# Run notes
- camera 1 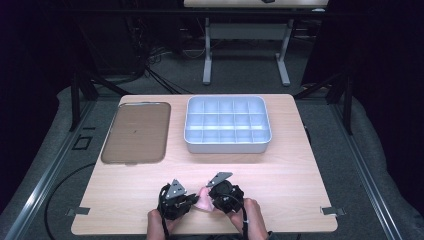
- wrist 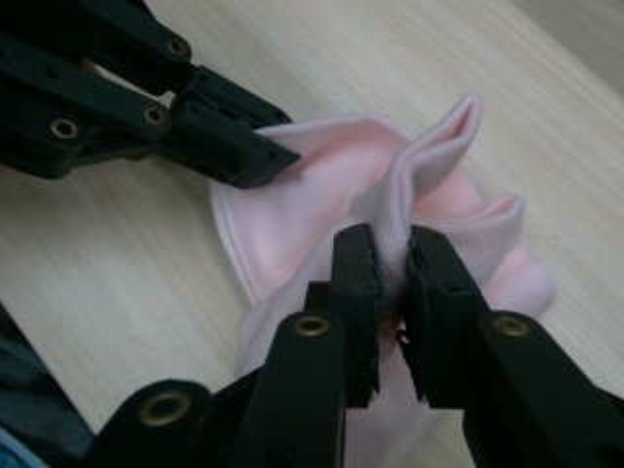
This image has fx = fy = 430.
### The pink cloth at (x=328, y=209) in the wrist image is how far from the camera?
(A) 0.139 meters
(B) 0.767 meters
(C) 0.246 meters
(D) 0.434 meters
A

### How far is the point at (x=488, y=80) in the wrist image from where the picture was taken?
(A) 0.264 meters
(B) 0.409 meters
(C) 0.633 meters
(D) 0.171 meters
D

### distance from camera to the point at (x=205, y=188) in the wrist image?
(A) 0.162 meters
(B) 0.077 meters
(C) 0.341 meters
A

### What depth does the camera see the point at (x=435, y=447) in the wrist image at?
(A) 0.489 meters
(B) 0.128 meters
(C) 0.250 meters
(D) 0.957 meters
B

